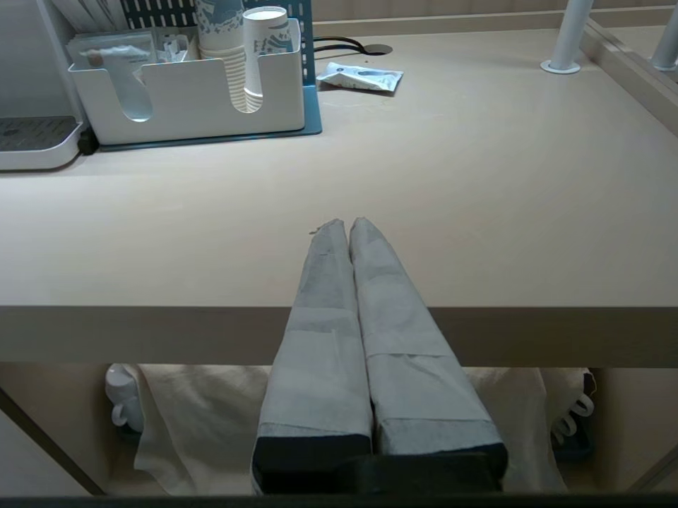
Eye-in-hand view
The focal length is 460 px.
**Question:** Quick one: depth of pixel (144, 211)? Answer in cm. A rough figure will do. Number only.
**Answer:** 50

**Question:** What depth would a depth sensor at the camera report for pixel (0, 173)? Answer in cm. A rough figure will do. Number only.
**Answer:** 57

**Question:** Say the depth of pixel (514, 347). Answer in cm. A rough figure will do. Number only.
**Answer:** 44

